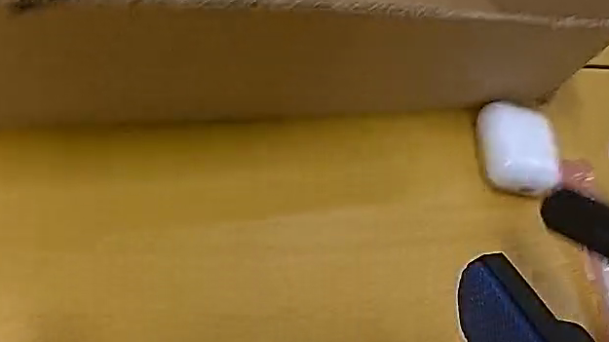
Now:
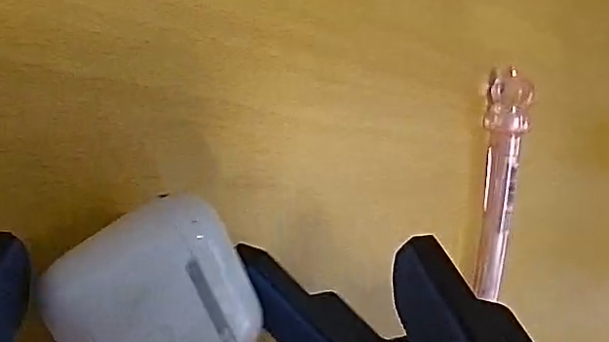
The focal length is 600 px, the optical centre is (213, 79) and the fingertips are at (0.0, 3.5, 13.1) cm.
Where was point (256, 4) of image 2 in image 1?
[340, 229]
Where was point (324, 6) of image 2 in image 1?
[396, 213]
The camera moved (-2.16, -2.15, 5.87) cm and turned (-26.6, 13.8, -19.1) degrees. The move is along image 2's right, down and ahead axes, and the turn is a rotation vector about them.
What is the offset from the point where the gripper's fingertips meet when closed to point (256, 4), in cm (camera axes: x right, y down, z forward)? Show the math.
Same point in image 1: (340, 229)
Lens distortion: small
Corrected for the turn = (340, 229) rotated by (26.6, -13.8, 19.1) degrees = (185, -43)
Parallax in x = 185 - 256 = -71 px
Pixels from centre = 185 - 213 = -28 px
Depth = (focal length · move right - pixels from centre · move ahead) / parallax = (600 · (-2.16) - (-28) · 5.87) / (-71) = (-1296 - (-164.36)) / (-71) = -1131.64 / (-71) = 15.9 cm
Right of the camera = (x - centre x) · depth / focal length = (256 - 213) · 15.9 / 600 = 1.1 cm
Down from the camera = (y - centre y) · depth / focal length = (4 - 79) · 15.9 / 600 = -2.0 cm
From the fingertips = (right, down, depth) - fingertips = (1.1, -2.0, 15.9) - (0.0, 3.5, 13.1) = (1.1, -5.5, 2.8) cm
Between the fingers? no
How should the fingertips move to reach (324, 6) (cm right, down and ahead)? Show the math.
Same point in image 1: (396, 213)
Lens distortion: small
Corrected for the turn = (396, 213) rotated by (26.6, -13.8, 19.1) degrees = (240, -40)
Parallax in x = 240 - 324 = -84 px
Pixels from centre = 240 - 213 = 27 px
Depth = (focal length · move right - pixels from centre · move ahead) / parallax = (600 · (-2.16) - 27 · 5.87) / (-84) = (-1296 - 158.49) / (-84) = -1454.49 / (-84) = 17.3 cm
Right of the camera = (x - centre x) · depth / focal length = (324 - 213) · 17.3 / 600 = 3.2 cm
Down from the camera = (y - centre y) · depth / focal length = (6 - 79) · 17.3 / 600 = -2.1 cm
From the fingertips = (right, down, depth) - fingertips = (3.2, -2.1, 17.3) - (0.0, 3.5, 13.1) = (3.2, -5.6, 4.2) cm
Between the fingers? no
